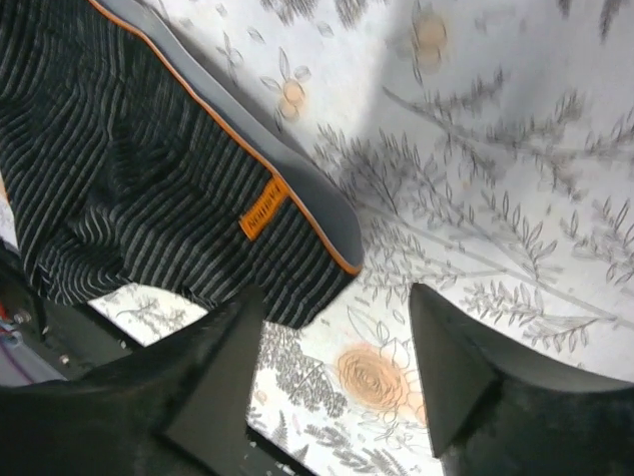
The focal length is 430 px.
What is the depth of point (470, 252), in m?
0.169
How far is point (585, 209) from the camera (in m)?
0.143
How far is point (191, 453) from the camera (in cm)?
7.9
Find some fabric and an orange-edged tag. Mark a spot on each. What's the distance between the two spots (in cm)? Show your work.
Fabric: pixel (135, 184), depth ≈ 19.7 cm
Orange-edged tag: pixel (258, 215), depth ≈ 18.5 cm
Difference across the image ≈ 6.1 cm
Depth difference = 19.7 − 18.5 = 1.2 cm
Distance = √(difference across the image² + depth difference²) = √(6.1² + 1.2²) = 6.2 cm
